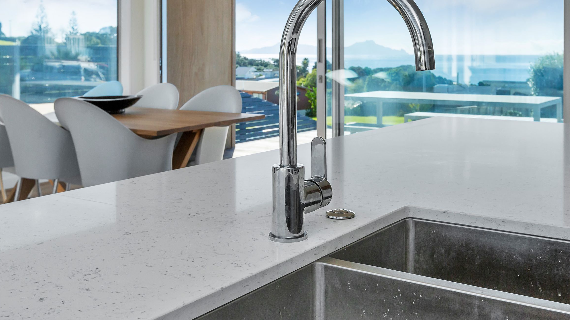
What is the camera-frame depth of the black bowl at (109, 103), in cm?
315.4
